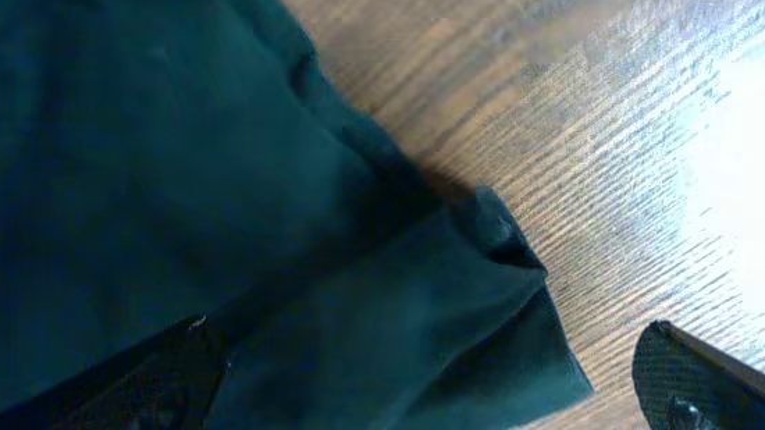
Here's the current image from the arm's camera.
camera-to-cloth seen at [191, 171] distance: 13.8 cm
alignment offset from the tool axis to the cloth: left by 7.2 cm / up by 1.6 cm
